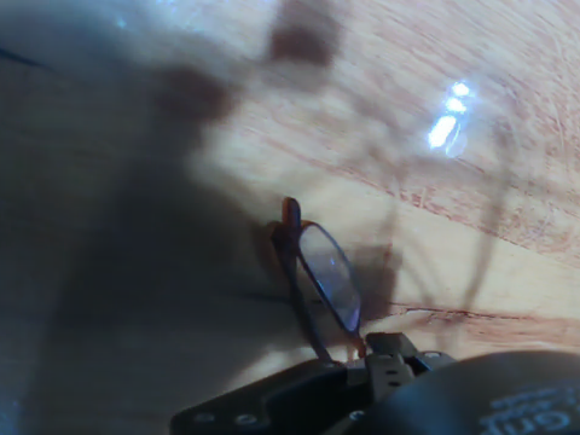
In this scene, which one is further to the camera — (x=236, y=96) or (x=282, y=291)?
(x=282, y=291)

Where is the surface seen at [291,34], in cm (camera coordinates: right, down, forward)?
(0.1, -6.4, 19.3)

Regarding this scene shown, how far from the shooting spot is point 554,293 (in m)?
0.285

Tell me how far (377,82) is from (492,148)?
66 millimetres

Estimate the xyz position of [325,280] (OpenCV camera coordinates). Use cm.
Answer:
(1.5, 2.7, 23.2)

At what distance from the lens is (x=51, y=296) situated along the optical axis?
19.4cm

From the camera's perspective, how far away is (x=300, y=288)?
229mm

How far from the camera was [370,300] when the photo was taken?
24.5cm

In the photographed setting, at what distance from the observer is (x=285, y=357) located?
0.239m

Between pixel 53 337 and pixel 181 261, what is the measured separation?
53mm

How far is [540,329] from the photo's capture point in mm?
291

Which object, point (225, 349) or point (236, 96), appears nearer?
point (236, 96)

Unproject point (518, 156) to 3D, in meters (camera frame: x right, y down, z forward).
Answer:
(0.103, -0.028, 0.247)

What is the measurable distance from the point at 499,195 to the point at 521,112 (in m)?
0.037

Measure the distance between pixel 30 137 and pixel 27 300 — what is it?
2.26 inches

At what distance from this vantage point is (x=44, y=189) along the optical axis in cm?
18.1

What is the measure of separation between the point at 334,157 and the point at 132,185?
0.077 m

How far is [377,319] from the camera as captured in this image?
0.820 ft

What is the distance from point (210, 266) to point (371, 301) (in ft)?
0.255

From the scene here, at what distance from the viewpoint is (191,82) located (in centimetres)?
18.6

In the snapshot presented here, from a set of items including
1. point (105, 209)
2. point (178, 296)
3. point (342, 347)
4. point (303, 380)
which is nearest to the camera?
point (303, 380)

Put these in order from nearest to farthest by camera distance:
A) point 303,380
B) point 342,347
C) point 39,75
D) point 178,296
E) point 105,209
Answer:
point 303,380, point 39,75, point 105,209, point 178,296, point 342,347

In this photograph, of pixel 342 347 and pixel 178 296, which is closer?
pixel 178 296
